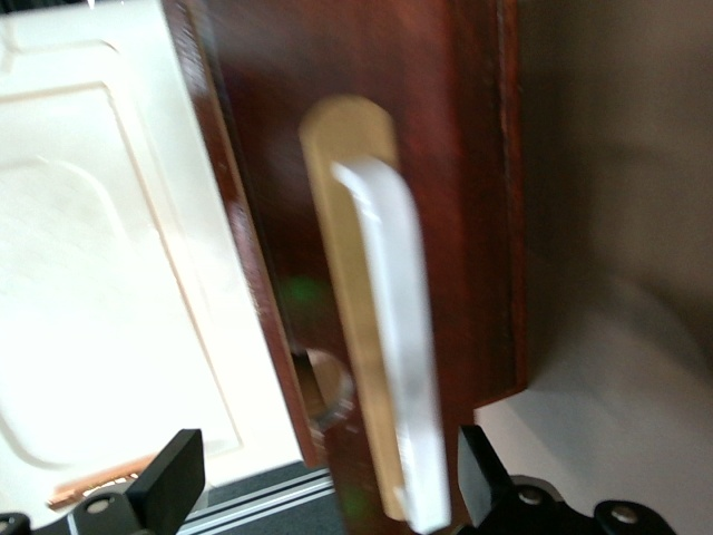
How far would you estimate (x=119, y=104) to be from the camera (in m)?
0.248

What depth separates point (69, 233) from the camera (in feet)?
0.871

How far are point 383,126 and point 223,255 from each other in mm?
181

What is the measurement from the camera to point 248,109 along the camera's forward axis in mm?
150

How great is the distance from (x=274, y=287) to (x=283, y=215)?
30 mm

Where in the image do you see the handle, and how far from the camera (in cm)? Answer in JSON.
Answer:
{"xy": [396, 347], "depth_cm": 14.9}

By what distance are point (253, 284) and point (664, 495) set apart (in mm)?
268

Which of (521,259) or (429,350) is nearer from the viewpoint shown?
(429,350)

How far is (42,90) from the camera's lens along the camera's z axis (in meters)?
0.236

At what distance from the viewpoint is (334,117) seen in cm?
14.3

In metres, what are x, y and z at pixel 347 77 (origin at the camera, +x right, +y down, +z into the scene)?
(-0.005, -0.070, 0.153)

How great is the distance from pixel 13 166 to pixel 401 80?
23.0 centimetres

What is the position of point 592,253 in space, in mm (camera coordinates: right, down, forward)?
(141, -12, 261)

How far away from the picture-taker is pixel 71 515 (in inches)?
3.90

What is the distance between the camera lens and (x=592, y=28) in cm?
21.6

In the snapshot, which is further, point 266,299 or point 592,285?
point 592,285

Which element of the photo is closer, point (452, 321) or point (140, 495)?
point (140, 495)

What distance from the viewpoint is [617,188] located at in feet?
0.746
